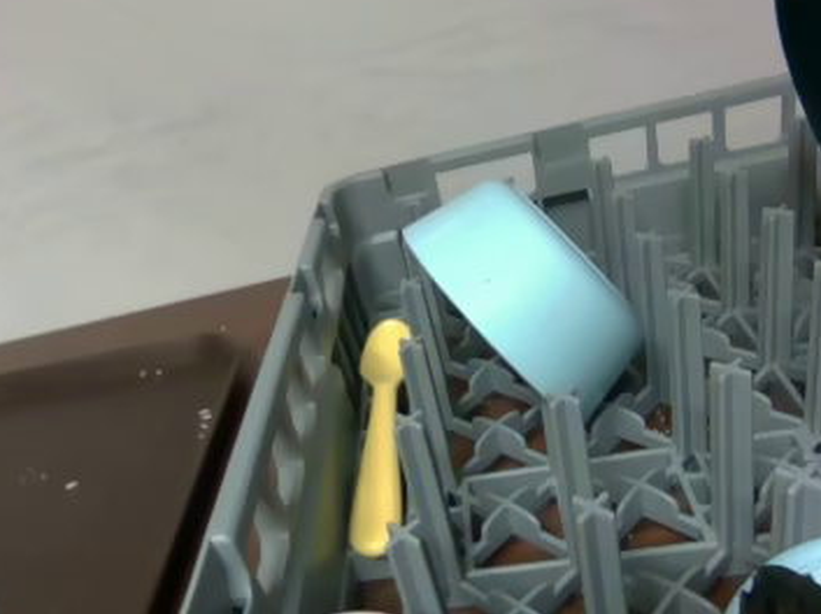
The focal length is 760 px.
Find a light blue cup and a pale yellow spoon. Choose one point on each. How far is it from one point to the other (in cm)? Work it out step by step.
Light blue cup: pixel (512, 273), depth ≈ 30.2 cm
Pale yellow spoon: pixel (377, 484), depth ≈ 33.6 cm
Difference in the image plane ≈ 10.4 cm
Depth difference = 33.6 − 30.2 = 3.4 cm
Total distance = √(difference in the image plane² + depth difference²) = √(10.4² + 3.4²) = 10.9 cm
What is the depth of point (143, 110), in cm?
56.5
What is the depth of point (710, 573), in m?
0.269
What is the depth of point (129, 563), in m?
0.370
